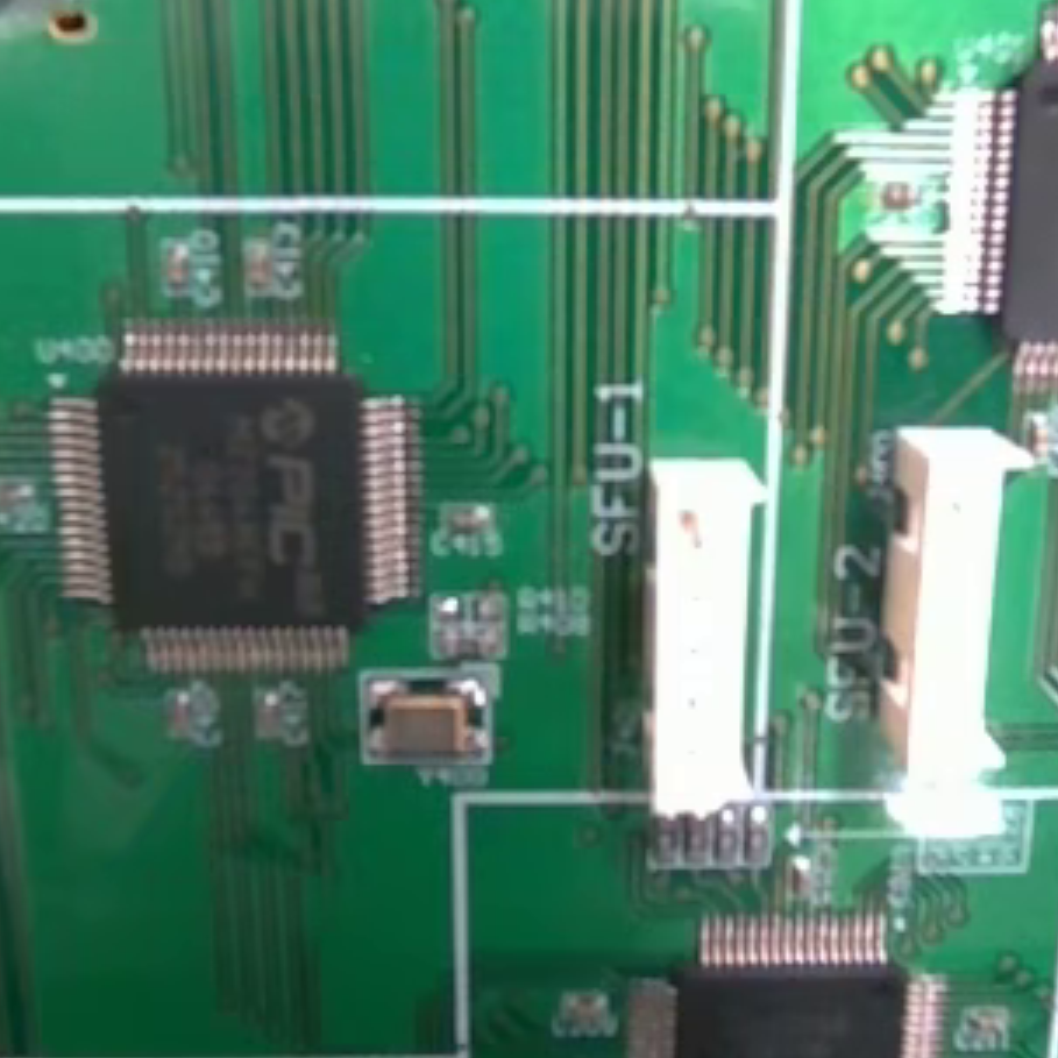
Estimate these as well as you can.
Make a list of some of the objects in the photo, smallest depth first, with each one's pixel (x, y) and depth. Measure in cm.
white connector: [703, 511]; 4.9 cm
white connector: [948, 483]; 4.9 cm
black microchip: [232, 501]; 5.2 cm

